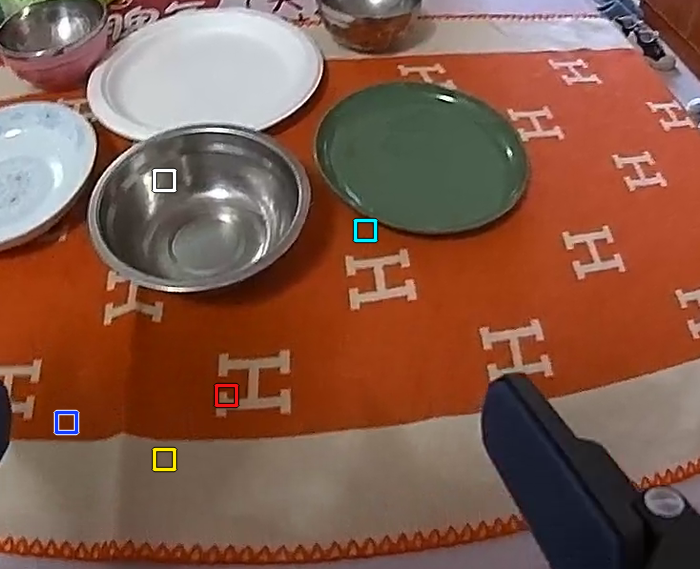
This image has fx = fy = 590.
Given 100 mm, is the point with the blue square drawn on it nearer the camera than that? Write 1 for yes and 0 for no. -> 0
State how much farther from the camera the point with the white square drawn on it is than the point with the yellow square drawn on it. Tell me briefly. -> The point with the white square drawn on it sits 96 mm further back.
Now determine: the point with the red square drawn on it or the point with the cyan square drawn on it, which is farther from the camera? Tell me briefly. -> Probably the point with the cyan square drawn on it.
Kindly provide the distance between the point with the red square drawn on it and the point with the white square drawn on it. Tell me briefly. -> Best guess: 175 mm.
